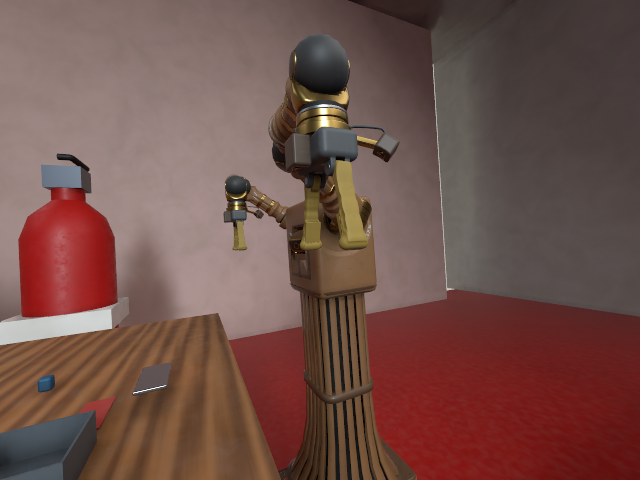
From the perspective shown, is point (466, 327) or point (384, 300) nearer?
point (466, 327)

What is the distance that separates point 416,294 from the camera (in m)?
4.669

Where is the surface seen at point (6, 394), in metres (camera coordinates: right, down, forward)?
(-0.691, 0.340, 0.605)

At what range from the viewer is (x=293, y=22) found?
389.7 centimetres

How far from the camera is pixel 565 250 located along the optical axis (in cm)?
406.4

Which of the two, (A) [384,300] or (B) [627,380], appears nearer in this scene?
(B) [627,380]

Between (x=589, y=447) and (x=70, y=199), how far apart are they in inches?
125.67

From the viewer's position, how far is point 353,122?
4.259m

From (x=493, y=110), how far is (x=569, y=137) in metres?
1.372

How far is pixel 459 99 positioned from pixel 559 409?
5.594 meters

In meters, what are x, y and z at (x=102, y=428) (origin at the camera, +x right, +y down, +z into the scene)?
(-0.370, 0.321, 0.467)

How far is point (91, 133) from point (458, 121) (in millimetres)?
6005

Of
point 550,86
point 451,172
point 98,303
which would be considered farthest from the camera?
point 451,172

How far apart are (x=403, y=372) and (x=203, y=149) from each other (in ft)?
10.640

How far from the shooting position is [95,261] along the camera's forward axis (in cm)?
163.1

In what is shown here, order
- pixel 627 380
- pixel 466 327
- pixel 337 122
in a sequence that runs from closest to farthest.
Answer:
pixel 337 122
pixel 627 380
pixel 466 327

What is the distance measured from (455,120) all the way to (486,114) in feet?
2.194

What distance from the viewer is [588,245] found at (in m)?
3.825

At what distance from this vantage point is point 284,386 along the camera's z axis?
2207 millimetres

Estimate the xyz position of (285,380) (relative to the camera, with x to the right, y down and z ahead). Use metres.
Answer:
(-0.289, 1.179, 2.304)

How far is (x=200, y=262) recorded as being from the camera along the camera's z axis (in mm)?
3289

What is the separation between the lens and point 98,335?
1.013 metres

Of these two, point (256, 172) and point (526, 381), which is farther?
point (256, 172)
